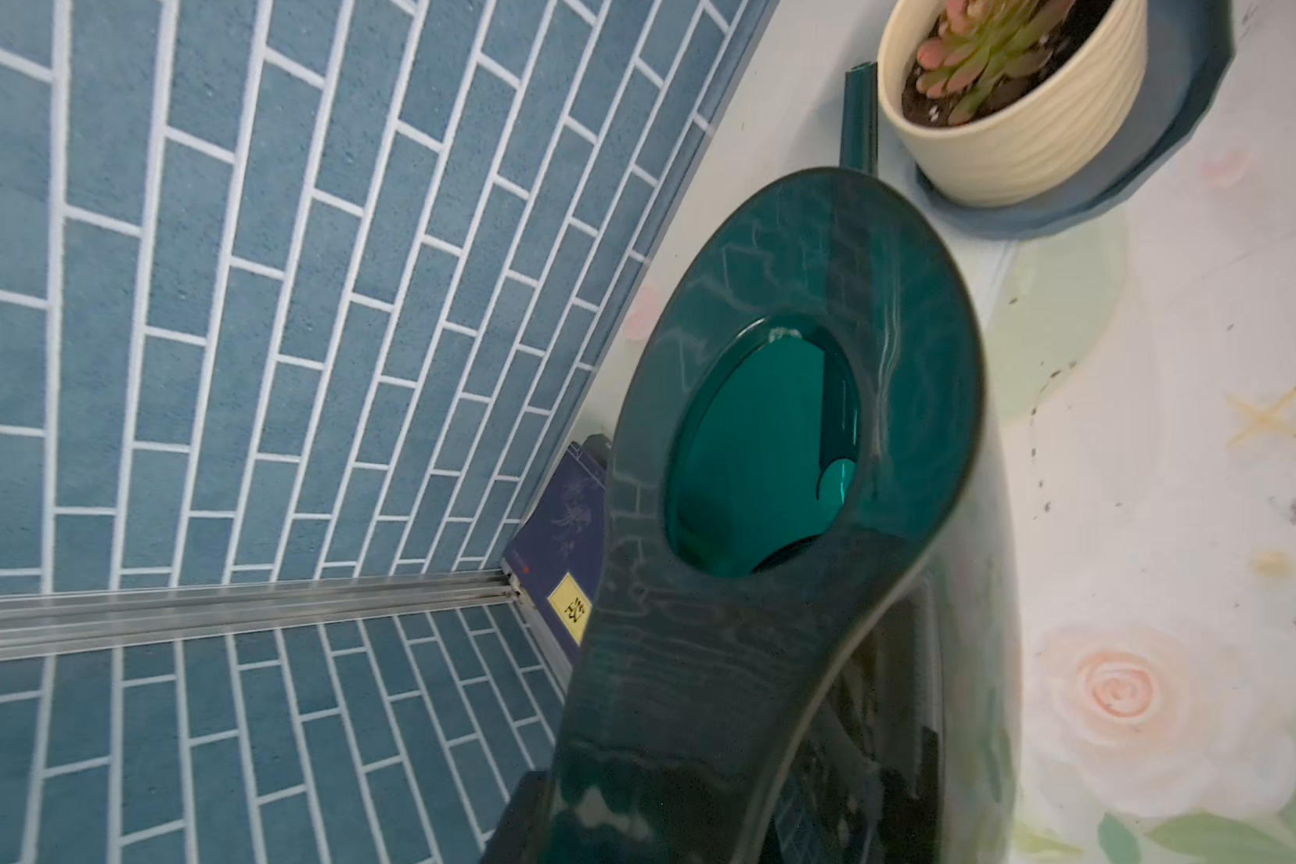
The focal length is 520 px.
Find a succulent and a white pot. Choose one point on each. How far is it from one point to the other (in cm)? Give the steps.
Succulent: at (998, 19), depth: about 25.7 cm
White pot: at (998, 160), depth: about 27.7 cm
Gap in the image plane: about 5.5 cm
Depth gap = 27.7 - 25.7 = 2.0 cm
Distance = sqrt(gap in the image plane^2 + depth gap^2) = sqrt(5.5^2 + 2.0^2) = 5.9 cm
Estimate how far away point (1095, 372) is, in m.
0.295
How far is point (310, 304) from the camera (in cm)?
41.0
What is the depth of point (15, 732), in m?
0.379
